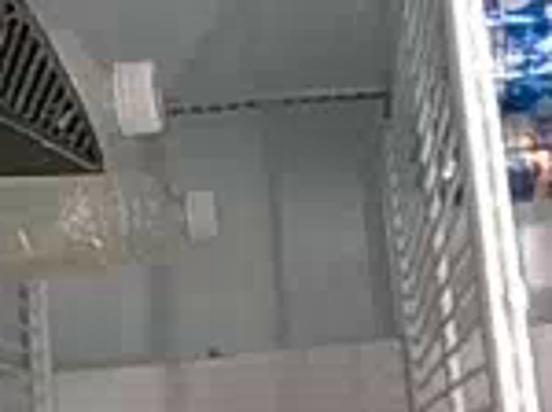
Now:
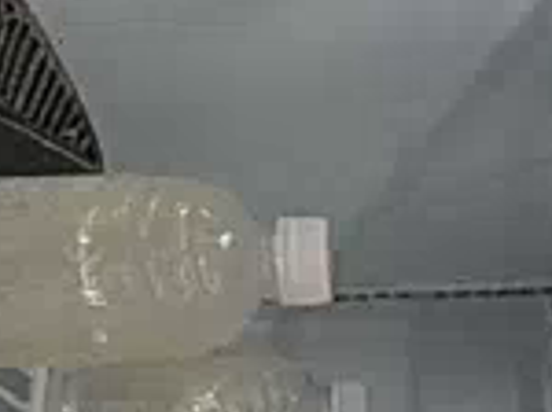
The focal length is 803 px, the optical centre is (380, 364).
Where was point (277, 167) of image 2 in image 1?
out of view
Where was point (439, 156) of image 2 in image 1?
out of view
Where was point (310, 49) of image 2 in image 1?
out of view
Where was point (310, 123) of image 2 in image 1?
out of view
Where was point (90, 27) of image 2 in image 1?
out of view
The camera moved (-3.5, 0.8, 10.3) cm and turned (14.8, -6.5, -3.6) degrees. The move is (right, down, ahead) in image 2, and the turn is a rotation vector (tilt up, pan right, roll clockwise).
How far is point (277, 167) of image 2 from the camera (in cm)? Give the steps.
Same point in image 1: out of view, so can't triangulate
Depth ≈ 41.7 cm
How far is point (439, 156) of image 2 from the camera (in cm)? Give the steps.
Same point in image 1: out of view, so can't triangulate
Depth ≈ 41.0 cm
